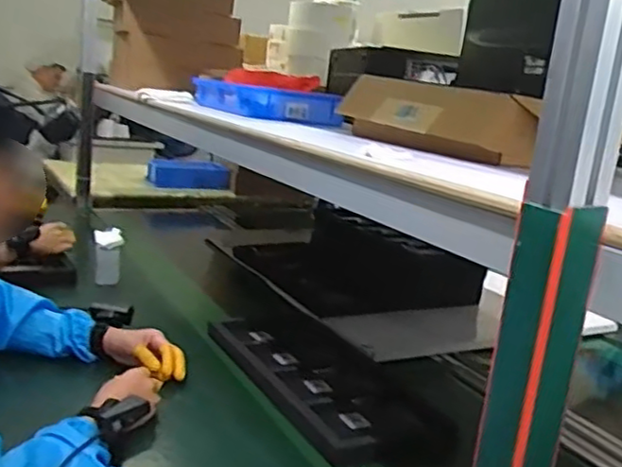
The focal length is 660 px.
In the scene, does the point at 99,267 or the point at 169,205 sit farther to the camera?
the point at 169,205

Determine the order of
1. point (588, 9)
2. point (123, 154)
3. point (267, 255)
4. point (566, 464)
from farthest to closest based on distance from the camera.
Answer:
1. point (123, 154)
2. point (267, 255)
3. point (566, 464)
4. point (588, 9)

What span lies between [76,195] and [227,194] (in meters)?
0.638

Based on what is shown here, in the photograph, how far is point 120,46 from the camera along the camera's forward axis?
2.206 meters

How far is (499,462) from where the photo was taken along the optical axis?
50.1 centimetres

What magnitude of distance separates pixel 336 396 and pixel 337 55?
99.8 cm

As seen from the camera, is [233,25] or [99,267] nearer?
[99,267]

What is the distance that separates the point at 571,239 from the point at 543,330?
0.224ft

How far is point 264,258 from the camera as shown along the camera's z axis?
1.597 m

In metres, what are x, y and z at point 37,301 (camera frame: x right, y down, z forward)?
(-0.435, 0.107, 1.042)

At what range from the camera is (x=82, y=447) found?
0.714m

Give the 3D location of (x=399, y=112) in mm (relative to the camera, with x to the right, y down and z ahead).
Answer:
(137, -186, 1014)

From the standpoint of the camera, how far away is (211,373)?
101.9 cm

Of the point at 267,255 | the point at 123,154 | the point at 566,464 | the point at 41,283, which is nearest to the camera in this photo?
the point at 566,464

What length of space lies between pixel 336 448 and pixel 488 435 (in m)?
0.391

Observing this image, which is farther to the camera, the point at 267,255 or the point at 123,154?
the point at 123,154

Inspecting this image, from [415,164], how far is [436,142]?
165 mm

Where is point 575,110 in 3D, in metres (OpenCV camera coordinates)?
(0.183, -0.086, 0.455)

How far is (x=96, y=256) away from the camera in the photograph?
1372mm

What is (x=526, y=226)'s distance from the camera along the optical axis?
0.481m

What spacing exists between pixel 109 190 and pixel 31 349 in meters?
1.167

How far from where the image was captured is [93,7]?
242.2cm

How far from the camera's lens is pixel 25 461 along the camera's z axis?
2.236 feet
